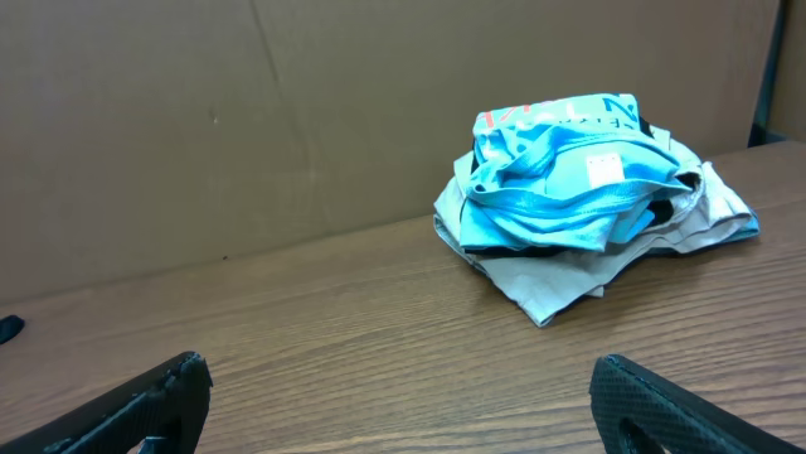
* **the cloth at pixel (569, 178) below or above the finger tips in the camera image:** above
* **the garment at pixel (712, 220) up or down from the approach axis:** down
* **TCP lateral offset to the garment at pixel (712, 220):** right by 286 mm
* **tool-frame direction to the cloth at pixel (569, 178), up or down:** down
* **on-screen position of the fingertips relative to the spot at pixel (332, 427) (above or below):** above
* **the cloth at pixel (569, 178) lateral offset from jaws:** right by 139 mm
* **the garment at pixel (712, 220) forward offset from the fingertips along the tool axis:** 272 mm
